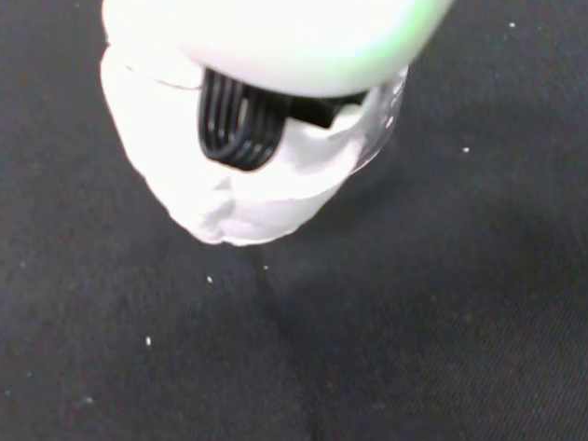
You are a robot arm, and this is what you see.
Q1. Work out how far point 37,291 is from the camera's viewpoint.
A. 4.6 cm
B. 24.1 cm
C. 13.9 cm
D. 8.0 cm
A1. C

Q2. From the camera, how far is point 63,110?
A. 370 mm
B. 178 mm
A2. B

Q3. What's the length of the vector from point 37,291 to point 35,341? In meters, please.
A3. 0.014 m

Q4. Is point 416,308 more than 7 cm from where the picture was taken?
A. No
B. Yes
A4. B

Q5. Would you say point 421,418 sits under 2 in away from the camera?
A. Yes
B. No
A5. B

